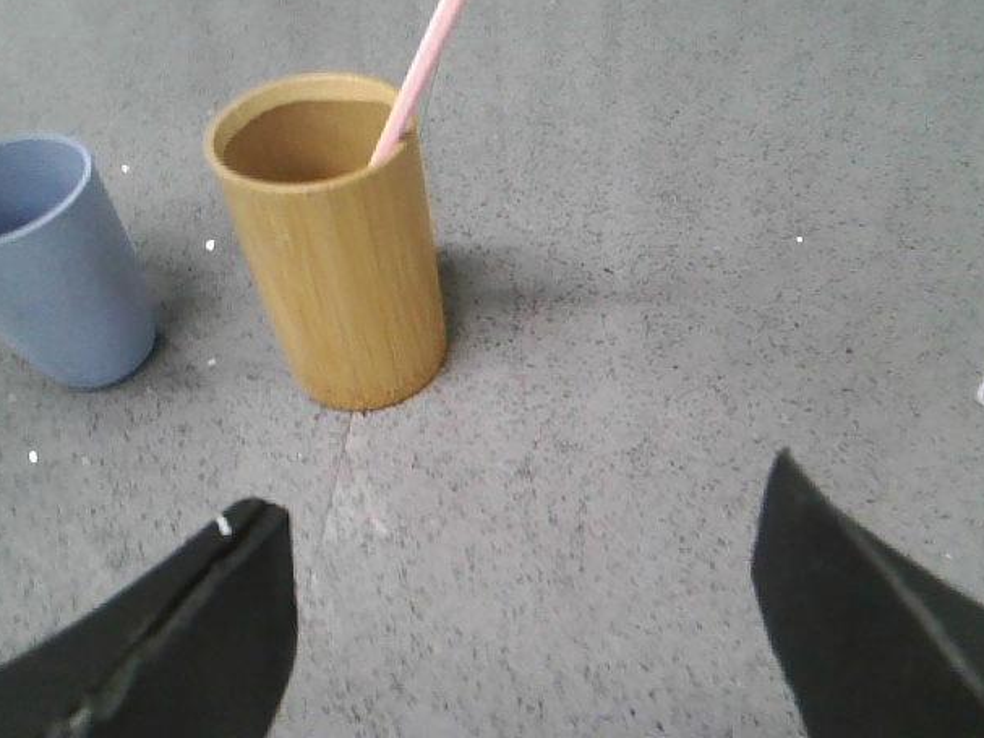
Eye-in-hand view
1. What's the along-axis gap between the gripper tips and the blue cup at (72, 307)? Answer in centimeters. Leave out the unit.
23.6
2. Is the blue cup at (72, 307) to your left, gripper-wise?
Yes.
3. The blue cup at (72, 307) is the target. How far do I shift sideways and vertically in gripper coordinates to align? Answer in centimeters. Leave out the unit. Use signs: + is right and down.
[-19.5, 4.4]
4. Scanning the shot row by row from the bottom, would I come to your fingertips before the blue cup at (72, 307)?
Yes.
